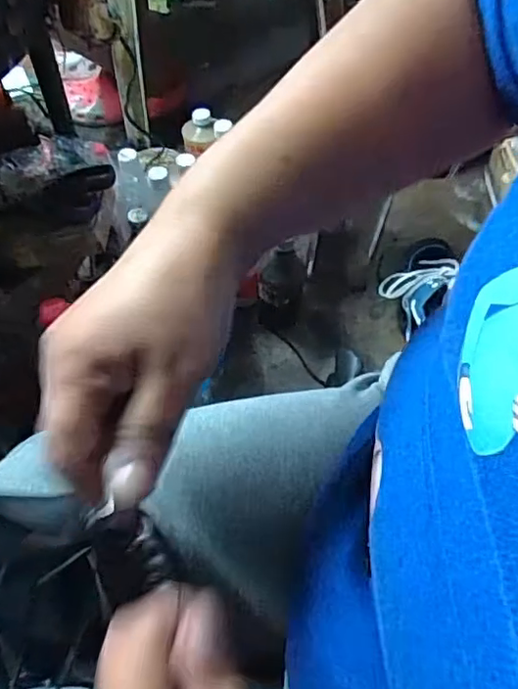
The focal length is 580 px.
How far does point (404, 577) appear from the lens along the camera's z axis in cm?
20.7

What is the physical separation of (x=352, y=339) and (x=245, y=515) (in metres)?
0.644

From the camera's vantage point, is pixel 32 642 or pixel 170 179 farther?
pixel 170 179

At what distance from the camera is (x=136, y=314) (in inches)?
8.77

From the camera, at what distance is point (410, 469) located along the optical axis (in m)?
0.217

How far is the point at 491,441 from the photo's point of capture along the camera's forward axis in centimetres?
16.7

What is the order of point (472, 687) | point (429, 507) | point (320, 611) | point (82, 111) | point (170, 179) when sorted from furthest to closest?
point (82, 111) > point (170, 179) > point (320, 611) > point (429, 507) > point (472, 687)

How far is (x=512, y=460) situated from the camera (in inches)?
6.27

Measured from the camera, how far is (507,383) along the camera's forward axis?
0.164 m

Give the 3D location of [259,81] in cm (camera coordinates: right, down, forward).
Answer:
(-0.2, -60.4, 134.6)

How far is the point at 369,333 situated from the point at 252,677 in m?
0.681

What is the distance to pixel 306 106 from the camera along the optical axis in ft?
0.835

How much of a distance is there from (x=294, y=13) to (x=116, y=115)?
653 mm

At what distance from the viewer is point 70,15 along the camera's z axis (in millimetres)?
516

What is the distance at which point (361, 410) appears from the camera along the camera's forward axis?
0.355 m

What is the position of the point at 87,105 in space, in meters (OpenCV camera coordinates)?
(-0.351, -0.489, 1.177)

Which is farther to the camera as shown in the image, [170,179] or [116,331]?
[170,179]

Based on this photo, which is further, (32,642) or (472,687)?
(32,642)

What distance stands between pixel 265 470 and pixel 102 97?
107.7cm

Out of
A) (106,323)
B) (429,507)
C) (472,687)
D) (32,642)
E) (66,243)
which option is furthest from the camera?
(66,243)

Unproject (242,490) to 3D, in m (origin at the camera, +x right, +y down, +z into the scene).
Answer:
(-0.010, 0.081, 0.323)

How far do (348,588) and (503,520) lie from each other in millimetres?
116

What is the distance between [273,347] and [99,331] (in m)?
0.690
